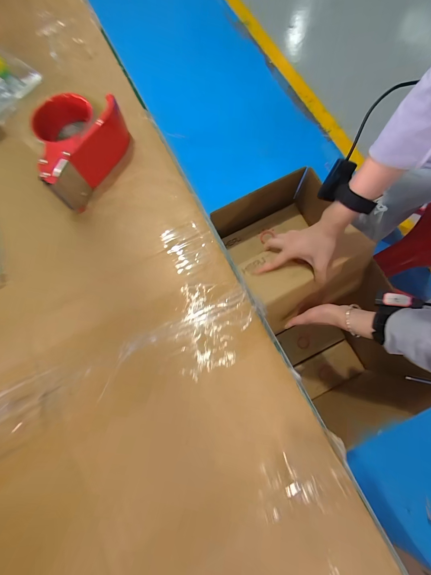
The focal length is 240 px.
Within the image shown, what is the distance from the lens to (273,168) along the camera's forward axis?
1.373 meters

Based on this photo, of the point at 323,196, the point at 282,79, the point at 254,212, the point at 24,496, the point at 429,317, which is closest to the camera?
the point at 24,496

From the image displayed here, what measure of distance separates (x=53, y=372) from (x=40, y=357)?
24mm

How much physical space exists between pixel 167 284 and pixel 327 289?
1.375ft

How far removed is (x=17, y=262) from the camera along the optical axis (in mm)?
304

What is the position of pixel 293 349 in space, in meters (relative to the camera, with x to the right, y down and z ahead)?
(0.265, 0.212, 0.823)

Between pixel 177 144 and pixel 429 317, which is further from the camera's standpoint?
pixel 177 144

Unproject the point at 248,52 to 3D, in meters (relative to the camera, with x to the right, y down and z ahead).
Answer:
(0.179, -1.274, 1.309)

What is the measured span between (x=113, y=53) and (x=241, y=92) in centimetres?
123.3

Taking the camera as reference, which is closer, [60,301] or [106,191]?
[60,301]

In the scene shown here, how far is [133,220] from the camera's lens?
32.9 centimetres

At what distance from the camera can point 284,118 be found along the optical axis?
1285mm

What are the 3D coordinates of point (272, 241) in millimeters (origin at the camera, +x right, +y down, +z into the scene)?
(118, -95, 496)

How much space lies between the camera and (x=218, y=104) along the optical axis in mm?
1394

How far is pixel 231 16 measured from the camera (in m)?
1.323

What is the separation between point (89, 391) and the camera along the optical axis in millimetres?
268

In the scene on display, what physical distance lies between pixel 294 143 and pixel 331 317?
119.7 cm

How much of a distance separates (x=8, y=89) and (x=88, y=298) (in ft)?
1.194

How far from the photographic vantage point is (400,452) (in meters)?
0.964

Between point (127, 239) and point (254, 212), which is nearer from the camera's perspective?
point (127, 239)

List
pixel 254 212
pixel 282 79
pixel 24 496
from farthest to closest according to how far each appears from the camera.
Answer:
pixel 282 79 > pixel 254 212 > pixel 24 496

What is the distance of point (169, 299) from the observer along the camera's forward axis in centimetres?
29.9

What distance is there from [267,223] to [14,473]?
0.719 metres
